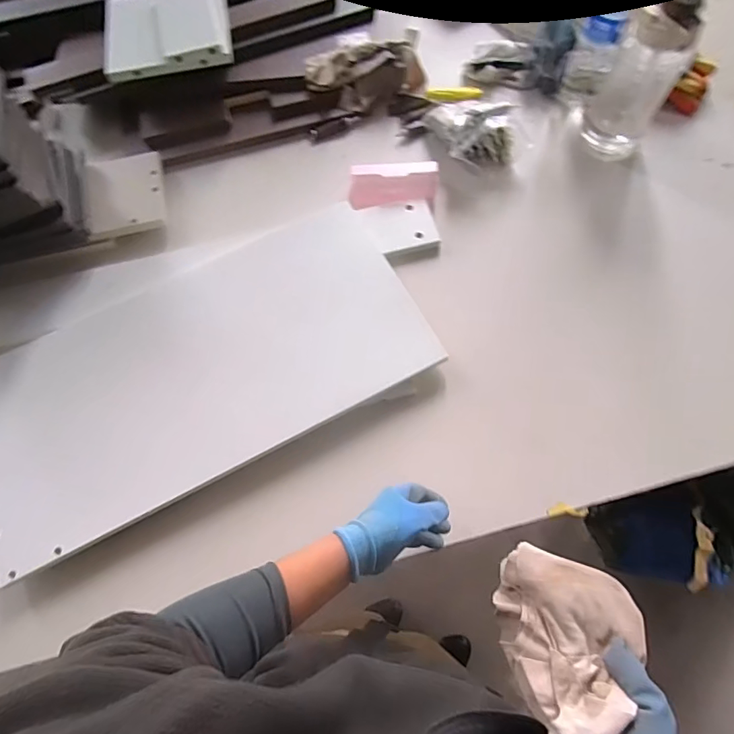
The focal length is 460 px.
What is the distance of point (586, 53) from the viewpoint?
850mm

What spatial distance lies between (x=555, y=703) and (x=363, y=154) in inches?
34.11

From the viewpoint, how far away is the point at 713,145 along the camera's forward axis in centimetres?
84.9

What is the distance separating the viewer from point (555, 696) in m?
0.420

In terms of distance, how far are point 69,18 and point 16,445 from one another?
1.062m

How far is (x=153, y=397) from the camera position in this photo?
0.755 meters

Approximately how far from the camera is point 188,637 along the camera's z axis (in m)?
0.347

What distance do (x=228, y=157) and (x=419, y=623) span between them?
1406 millimetres

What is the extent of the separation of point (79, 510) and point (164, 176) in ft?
1.934

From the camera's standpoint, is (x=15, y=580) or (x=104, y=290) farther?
(x=104, y=290)

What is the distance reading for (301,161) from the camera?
86.9 cm

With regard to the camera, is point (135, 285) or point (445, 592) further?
point (445, 592)

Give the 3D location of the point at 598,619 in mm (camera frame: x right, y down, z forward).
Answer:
(226, 247, 448)

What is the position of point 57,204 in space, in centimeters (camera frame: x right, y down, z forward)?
(-48.9, -25.7, 72.4)

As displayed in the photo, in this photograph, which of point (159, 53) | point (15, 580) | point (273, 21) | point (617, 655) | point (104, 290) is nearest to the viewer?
point (617, 655)

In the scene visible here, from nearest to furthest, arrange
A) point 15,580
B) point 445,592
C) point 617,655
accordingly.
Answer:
point 617,655 < point 15,580 < point 445,592

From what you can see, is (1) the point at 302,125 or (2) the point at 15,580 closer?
(2) the point at 15,580

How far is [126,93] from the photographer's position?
91.7 cm

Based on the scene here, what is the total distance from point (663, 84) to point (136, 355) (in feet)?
3.128

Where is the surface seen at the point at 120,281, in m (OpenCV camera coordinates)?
(-0.403, -0.139, 0.749)

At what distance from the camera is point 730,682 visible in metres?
1.278

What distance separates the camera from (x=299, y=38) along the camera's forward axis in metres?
0.910

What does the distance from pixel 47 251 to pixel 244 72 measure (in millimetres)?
501
